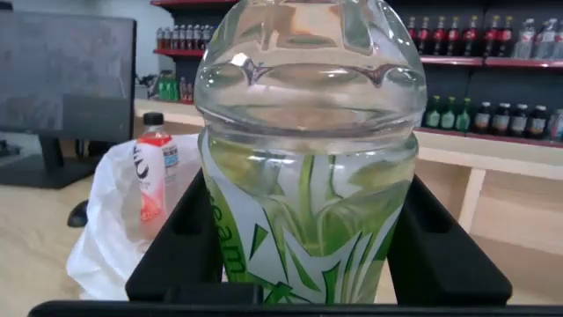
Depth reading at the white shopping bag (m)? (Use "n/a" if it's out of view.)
about 0.416 meters
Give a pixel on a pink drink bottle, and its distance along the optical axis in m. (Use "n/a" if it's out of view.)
x=155, y=172, 0.441 meters
